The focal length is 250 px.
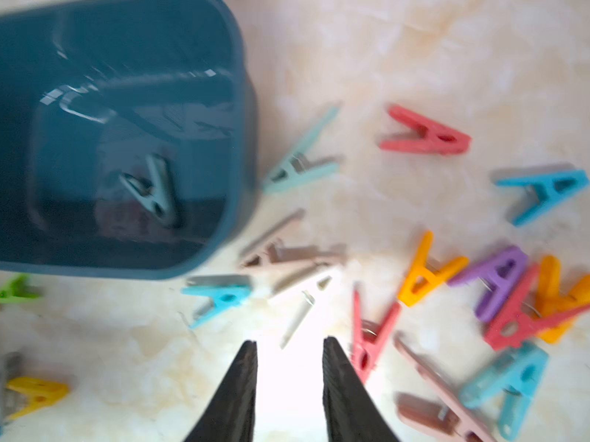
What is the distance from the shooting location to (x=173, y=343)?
209 mm

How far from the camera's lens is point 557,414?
0.16 metres

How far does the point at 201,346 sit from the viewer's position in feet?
0.67

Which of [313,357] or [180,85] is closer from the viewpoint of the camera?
[313,357]

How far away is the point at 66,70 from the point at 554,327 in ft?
1.34

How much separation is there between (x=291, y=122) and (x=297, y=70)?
0.134ft

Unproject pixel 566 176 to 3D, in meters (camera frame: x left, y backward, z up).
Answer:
(-0.172, -0.159, 0.027)

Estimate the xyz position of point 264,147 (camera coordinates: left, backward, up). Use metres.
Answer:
(0.025, -0.202, 0.057)

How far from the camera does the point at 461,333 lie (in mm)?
174

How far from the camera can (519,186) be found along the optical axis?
171 millimetres

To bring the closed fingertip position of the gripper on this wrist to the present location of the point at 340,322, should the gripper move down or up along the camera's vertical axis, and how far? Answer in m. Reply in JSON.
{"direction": "down", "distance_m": 0.022}

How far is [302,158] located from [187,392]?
0.20 meters

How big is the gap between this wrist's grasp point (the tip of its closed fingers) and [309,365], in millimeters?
108

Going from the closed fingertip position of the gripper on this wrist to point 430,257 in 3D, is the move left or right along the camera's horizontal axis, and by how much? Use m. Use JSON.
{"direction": "right", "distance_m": 0.097}

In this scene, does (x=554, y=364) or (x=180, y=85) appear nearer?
(x=554, y=364)

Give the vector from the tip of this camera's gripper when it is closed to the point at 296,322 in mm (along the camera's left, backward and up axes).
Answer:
(-2, -96, -24)

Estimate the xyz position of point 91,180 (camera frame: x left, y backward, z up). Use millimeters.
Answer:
(190, -227, 35)

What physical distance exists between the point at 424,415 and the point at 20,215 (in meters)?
0.37

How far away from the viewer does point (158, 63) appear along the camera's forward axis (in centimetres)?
20.3

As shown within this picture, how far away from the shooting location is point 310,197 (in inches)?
7.67

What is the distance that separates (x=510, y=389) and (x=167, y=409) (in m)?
0.25

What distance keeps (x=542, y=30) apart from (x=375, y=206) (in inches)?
6.36

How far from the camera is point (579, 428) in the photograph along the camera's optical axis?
0.526 ft

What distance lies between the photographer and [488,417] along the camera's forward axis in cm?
16.9

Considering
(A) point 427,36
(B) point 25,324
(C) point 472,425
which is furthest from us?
(B) point 25,324

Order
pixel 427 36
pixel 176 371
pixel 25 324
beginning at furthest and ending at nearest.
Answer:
pixel 25 324
pixel 176 371
pixel 427 36

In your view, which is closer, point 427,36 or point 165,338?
point 427,36
